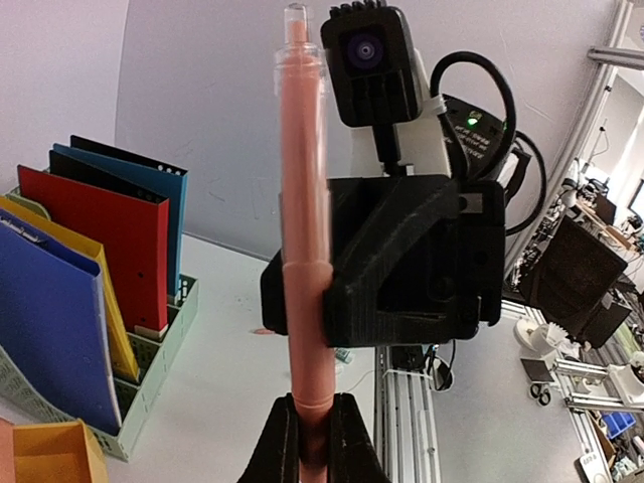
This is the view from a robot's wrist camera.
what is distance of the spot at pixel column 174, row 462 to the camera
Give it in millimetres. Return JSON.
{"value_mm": 383}
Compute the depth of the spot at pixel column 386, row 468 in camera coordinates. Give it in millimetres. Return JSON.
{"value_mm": 451}
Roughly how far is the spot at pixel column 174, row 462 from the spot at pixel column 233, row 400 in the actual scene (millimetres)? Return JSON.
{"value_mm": 145}
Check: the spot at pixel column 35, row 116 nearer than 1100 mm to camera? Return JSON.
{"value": true}
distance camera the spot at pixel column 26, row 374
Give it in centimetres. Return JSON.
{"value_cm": 33}
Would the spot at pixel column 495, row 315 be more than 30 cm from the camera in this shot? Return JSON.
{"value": false}
